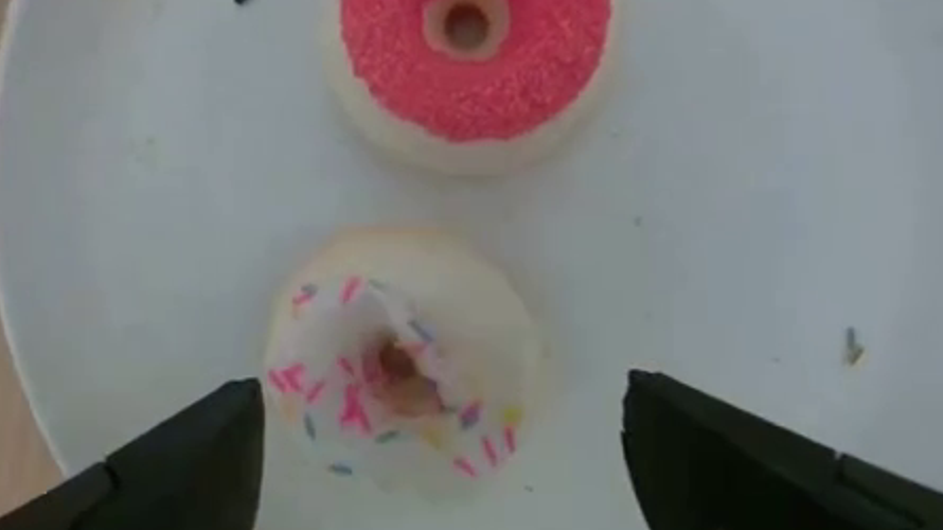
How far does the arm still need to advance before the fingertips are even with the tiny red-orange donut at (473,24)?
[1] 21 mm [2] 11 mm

1

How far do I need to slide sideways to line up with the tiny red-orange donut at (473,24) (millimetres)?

6 mm right.

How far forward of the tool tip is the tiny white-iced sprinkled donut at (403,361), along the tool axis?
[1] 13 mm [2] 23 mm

1

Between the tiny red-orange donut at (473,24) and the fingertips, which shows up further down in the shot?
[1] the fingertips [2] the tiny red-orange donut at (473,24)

1

